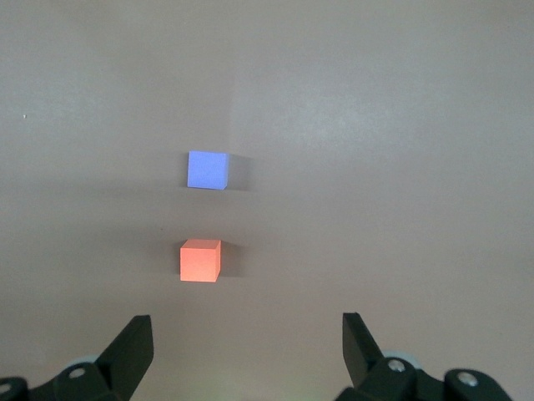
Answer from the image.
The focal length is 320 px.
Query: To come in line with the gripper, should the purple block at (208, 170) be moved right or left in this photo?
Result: right
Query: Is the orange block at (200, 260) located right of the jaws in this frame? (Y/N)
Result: N
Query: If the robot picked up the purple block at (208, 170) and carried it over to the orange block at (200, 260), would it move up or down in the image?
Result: down
